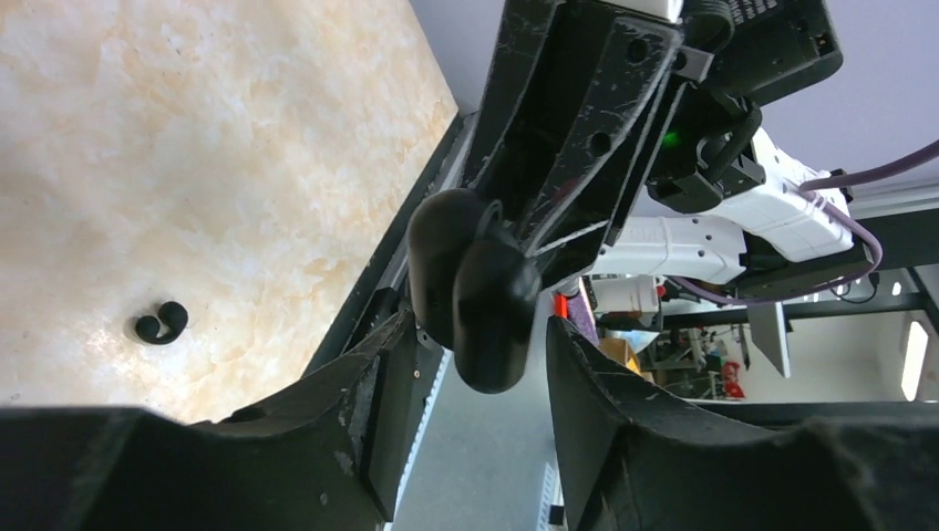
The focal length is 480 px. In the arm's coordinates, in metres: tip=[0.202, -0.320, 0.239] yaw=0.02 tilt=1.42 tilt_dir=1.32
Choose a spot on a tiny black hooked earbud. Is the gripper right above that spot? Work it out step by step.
Tiny black hooked earbud: pixel (174, 315)
Going straight down, the gripper lands at: (103, 380)
Gap right in the image ≈ 0.022 m
Gap up in the image ≈ 0.040 m
Image right, in the arm's axes = (cos(yaw), sin(yaw)) = (cos(0.02), sin(0.02)) = (1.000, 0.020)
Image up, in the arm's axes = (-sin(yaw), cos(yaw)) = (-0.020, 1.000)
Move = gap right × image right + gap up × image up = 0.022 × (1.000, 0.020) + 0.040 × (-0.020, 1.000) = (0.021, 0.040) m
Goal = tip + move = (0.202, -0.320) + (0.021, 0.040) = (0.223, -0.280) m
Distance to move = √(0.021² + 0.040²) = 0.045 m
Lined up (within 0.02 m)? 0.045 ≥ 0.02, so no
